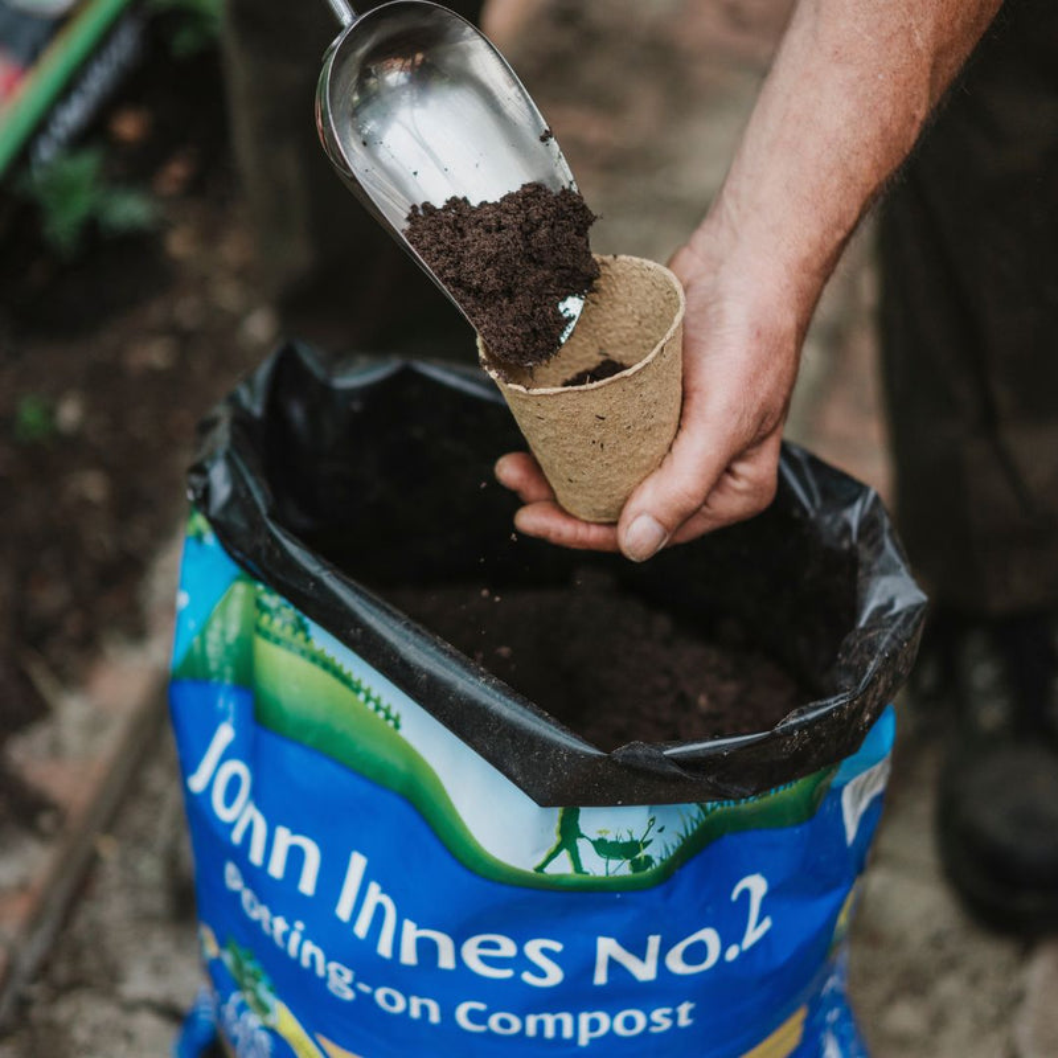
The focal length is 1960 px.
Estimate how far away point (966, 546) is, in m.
1.074
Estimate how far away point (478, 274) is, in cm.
72.9
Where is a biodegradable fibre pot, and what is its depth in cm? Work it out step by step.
Position in the image: (615, 405)
Edges: (565, 508), (650, 262)
Size in the image = sqrt((650 - 565)^2 + (508 - 262)^2) = 260 px
Actual size ≈ 10.0 cm
Depth = focal length * actual size / size in the image = 1960 * 10.0 / 260 = 75.4 cm
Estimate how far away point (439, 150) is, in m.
0.763
